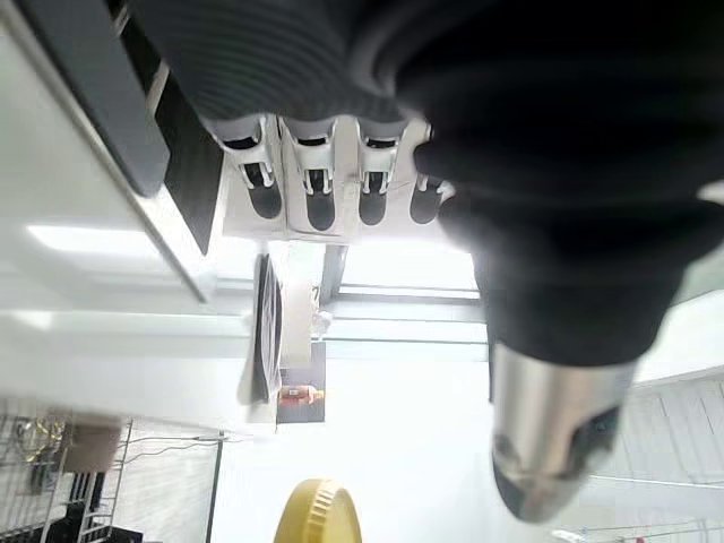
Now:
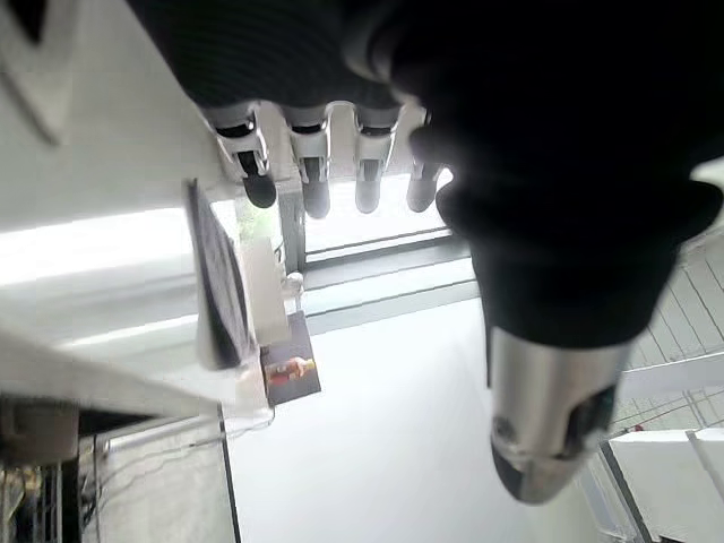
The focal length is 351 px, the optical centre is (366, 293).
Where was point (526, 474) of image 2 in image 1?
on the gripper
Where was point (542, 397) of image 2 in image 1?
on the gripper
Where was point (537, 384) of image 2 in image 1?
on the gripper
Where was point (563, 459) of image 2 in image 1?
on the gripper
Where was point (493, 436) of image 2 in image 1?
on the gripper
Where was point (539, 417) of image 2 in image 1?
on the gripper
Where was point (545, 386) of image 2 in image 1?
on the gripper
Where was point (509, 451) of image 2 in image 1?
on the gripper
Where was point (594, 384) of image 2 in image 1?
on the gripper
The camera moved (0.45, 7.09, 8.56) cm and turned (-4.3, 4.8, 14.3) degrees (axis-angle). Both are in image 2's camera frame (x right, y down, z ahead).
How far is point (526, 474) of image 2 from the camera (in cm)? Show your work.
Match in image 1: it moves with the camera, so can't triangulate
Depth by eye: about 7.4 cm
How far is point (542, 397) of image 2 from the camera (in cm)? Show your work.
Match in image 1: it moves with the camera, so can't triangulate
Depth by eye: about 6.6 cm
